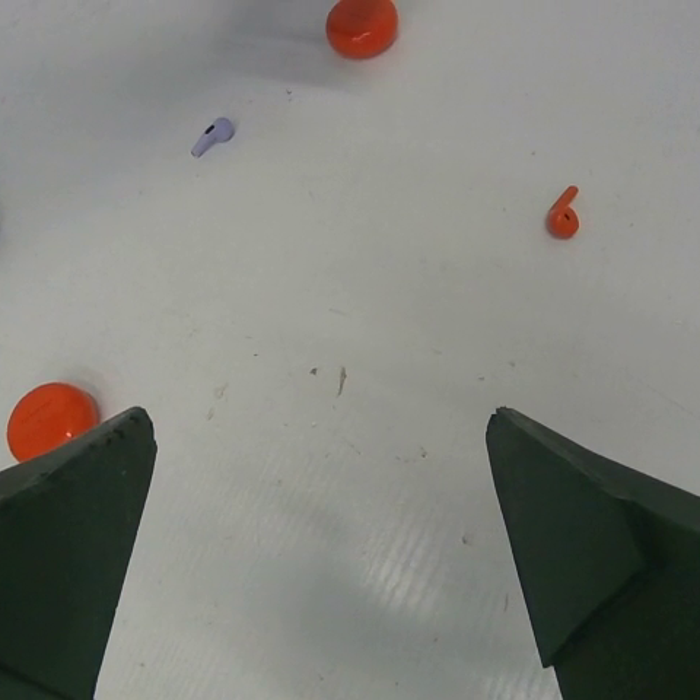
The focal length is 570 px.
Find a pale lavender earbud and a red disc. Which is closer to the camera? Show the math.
Pale lavender earbud: at (219, 131), depth ≈ 37.7 cm
Red disc: at (54, 414), depth ≈ 30.4 cm
Comparison: 30.4 < 37.7
Answer: red disc
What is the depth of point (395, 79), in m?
0.37
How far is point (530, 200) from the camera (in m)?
0.32
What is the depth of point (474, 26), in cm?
37.6
